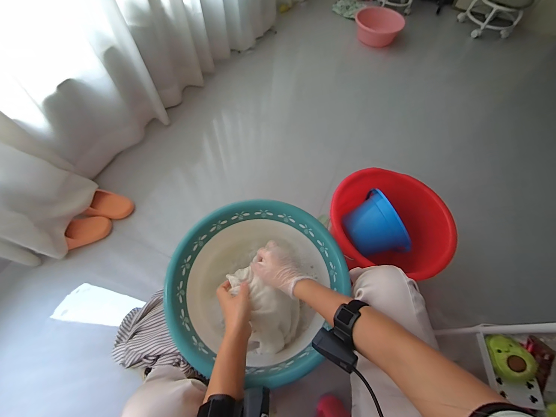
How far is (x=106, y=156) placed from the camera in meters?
1.056

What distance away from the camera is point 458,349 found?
728 millimetres

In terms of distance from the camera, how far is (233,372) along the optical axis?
15.33 inches

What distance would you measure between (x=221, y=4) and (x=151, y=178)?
93.6 centimetres

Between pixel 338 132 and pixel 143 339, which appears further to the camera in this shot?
pixel 338 132

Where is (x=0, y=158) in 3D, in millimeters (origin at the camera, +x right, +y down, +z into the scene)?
(-753, -135, 683)

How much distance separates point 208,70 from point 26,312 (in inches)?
50.35

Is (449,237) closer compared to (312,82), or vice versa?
(449,237)

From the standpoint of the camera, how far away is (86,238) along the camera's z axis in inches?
36.42

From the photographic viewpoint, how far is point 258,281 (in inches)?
21.26

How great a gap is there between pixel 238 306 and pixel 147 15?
1121 millimetres

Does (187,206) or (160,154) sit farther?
(187,206)

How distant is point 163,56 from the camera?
1106 mm

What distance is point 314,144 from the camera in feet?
8.356

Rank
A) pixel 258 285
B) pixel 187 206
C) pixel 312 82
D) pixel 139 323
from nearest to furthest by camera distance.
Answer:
pixel 258 285 → pixel 139 323 → pixel 187 206 → pixel 312 82

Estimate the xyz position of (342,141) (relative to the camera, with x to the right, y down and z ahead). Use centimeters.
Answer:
(62.0, -64.5, 243.9)

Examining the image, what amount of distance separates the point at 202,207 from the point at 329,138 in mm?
1398

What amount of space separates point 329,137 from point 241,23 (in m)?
1.310

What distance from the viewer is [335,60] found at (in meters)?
2.110

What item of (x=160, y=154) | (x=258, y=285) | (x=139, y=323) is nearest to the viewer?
(x=258, y=285)

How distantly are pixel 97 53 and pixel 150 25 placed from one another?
25.8 centimetres

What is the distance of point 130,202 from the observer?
0.998 metres

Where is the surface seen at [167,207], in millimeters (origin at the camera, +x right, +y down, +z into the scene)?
(-646, -4, 1469)
